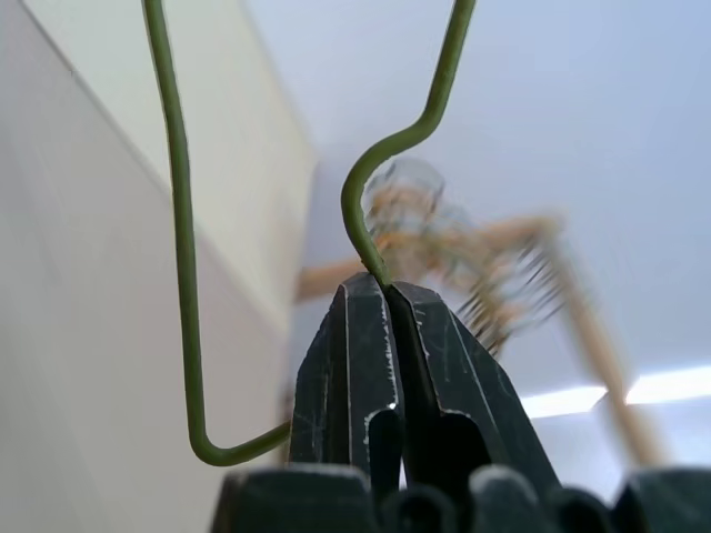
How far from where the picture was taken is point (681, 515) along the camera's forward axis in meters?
0.047

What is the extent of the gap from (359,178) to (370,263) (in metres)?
0.017

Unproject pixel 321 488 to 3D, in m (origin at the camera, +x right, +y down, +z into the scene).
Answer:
(-0.003, 0.026, 0.050)

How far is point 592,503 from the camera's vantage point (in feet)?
0.174

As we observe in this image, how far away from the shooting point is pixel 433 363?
0.213 ft

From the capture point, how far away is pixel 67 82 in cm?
31.2

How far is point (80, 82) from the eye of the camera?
0.324 metres

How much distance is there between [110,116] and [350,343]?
1.190 ft

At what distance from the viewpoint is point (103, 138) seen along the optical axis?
0.332m

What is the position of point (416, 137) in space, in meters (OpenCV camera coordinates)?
(0.013, -0.026, 0.090)

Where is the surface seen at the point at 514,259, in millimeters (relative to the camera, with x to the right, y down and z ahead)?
(228, -9, 608)

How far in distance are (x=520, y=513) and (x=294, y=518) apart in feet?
0.089

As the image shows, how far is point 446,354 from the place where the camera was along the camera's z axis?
0.067 meters

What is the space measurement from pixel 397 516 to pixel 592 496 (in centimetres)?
2.4

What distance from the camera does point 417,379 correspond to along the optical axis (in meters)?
0.065

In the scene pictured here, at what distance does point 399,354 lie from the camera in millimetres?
72

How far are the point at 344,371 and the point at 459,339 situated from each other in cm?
2.0
